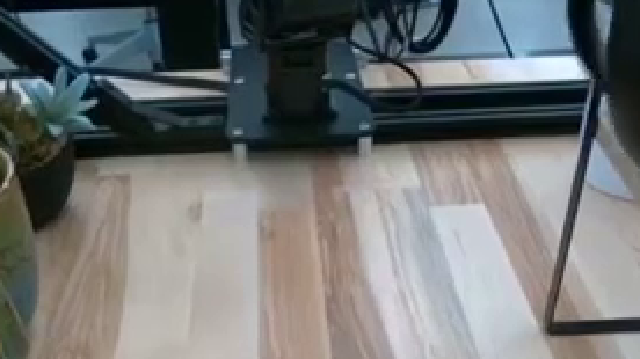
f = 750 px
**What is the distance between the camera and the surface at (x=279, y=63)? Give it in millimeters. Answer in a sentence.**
The depth is 686 millimetres.

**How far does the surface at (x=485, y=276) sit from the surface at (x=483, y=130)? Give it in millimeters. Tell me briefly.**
Looks like 228 millimetres.

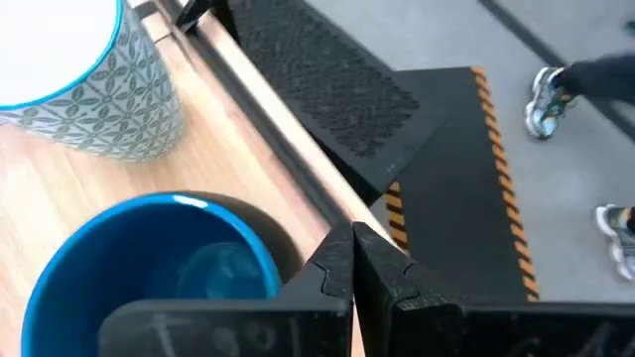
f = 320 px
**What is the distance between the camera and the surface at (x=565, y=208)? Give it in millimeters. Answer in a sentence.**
The depth is 1244 millimetres.

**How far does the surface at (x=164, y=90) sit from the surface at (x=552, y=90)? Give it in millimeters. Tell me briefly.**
Looks like 1552 millimetres.

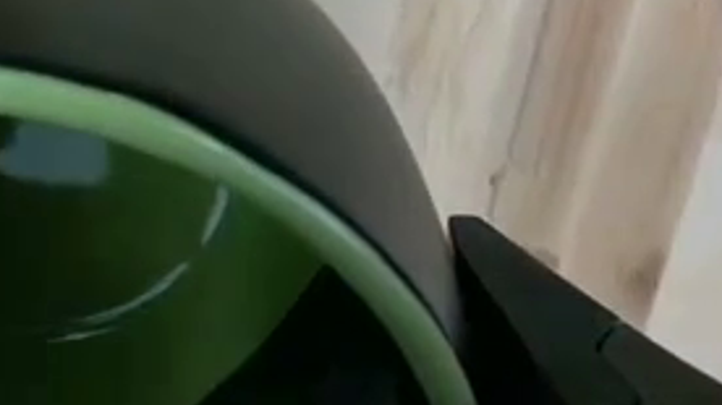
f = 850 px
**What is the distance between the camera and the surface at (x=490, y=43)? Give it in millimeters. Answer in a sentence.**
The depth is 332 millimetres.

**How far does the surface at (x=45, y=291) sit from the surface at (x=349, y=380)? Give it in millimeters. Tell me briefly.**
Looks like 94 millimetres.

